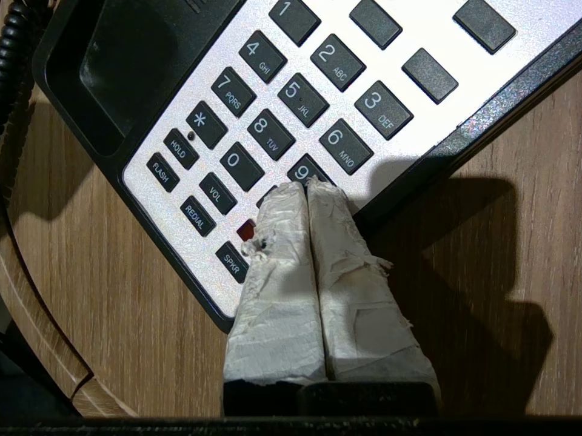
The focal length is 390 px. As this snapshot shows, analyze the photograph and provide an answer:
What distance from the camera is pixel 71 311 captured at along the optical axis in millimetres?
209

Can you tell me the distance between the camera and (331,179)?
0.119 m

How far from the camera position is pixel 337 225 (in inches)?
3.96

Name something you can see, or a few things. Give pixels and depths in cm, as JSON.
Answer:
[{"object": "keys", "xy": [270, 133], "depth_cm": 12.4}]

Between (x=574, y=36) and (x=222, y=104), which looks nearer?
(x=574, y=36)

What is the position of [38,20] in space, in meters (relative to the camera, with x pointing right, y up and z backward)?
(-0.134, 0.105, -0.198)

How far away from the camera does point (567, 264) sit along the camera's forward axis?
0.139 meters

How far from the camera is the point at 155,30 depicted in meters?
0.140

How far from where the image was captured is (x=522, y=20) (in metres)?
0.096

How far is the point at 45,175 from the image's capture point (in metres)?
0.209

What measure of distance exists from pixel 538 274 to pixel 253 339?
4.63 inches

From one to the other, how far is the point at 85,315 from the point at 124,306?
0.027 meters

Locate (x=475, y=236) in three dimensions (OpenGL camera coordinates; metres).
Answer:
(0.069, -0.007, -0.148)

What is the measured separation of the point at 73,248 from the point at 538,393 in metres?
0.223

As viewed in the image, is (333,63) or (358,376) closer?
(358,376)

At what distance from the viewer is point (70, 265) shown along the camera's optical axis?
20.9 cm

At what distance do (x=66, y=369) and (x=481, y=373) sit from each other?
20.1 cm

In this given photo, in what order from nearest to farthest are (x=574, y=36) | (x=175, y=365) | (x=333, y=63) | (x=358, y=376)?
1. (x=358, y=376)
2. (x=574, y=36)
3. (x=333, y=63)
4. (x=175, y=365)
